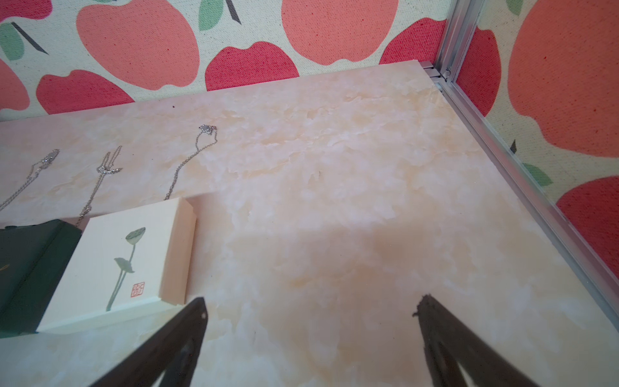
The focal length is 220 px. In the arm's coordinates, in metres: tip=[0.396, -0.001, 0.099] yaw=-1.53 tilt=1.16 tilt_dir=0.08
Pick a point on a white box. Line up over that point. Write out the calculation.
White box: at (151, 230)
Where the gripper would land: (323, 339)
Gap right in the image ≈ -0.145 m
Gap up in the image ≈ 0.072 m
Image right, in the arm's axes = (cos(yaw), sin(yaw)) = (cos(-1.53), sin(-1.53)) = (0.041, -0.999)
Image up, in the arm's axes = (-sin(yaw), cos(yaw)) = (0.999, 0.041)
Move = gap right × image right + gap up × image up = -0.145 × (0.041, -0.999) + 0.072 × (0.999, 0.041) = (0.066, 0.148) m
New position = tip + move = (0.396, -0.001) + (0.066, 0.148) = (0.462, 0.147) m
Length of the move = √(0.066² + 0.148²) = 0.162 m
Already lined up (within 0.02 m)? 0.162 ≥ 0.02, so no
